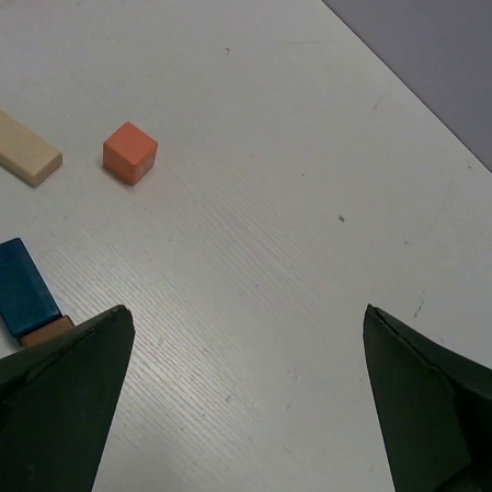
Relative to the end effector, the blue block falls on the left.
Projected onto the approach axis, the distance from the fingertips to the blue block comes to 8 centimetres.
